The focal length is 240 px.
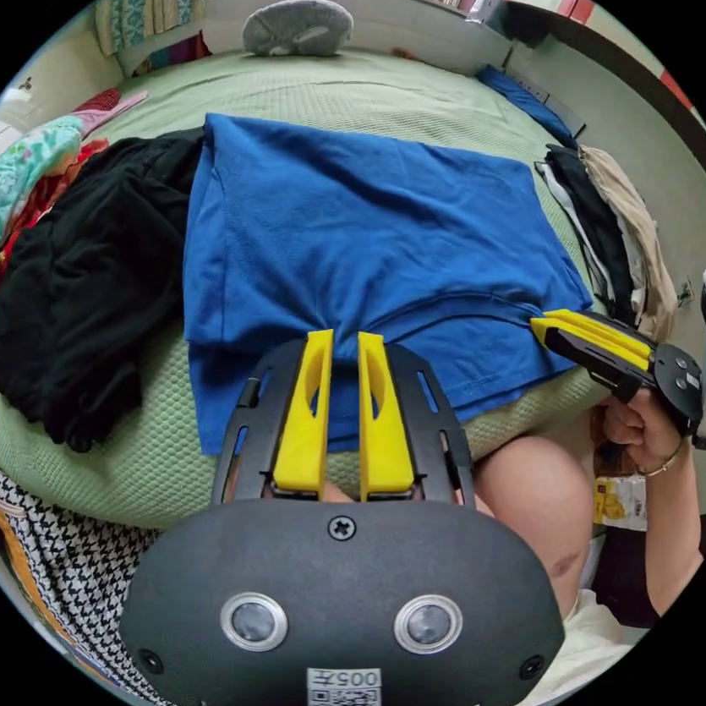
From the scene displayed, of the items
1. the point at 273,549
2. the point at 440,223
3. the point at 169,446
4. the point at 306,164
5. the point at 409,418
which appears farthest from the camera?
the point at 440,223

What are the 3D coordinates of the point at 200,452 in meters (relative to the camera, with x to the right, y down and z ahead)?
(-0.141, 0.093, 0.181)

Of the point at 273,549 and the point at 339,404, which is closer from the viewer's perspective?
the point at 273,549

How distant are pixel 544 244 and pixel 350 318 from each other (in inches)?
14.25

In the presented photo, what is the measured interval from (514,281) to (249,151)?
358 mm

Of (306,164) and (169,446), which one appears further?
(306,164)

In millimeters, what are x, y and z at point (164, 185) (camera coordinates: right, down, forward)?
(-199, -177, 162)

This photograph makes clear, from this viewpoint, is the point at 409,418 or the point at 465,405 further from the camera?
the point at 465,405

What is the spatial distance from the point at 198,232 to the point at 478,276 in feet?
0.977

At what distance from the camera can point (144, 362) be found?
0.178m

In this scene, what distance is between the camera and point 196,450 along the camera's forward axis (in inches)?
7.07

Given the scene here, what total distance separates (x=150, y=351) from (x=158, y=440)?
0.288ft

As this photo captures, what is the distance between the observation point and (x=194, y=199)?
0.577 ft

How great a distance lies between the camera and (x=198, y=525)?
0.043 meters

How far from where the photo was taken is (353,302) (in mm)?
208

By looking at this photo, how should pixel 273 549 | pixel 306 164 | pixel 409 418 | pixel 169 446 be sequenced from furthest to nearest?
pixel 306 164
pixel 169 446
pixel 409 418
pixel 273 549

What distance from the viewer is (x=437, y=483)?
6.4 cm

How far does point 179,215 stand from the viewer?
6.80 inches

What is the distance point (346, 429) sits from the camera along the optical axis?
0.643 ft

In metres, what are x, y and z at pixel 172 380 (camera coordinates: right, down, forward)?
(-0.171, 0.027, 0.184)

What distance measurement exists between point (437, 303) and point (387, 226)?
0.337ft

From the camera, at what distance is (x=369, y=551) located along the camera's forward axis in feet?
0.142

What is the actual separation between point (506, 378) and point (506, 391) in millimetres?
15
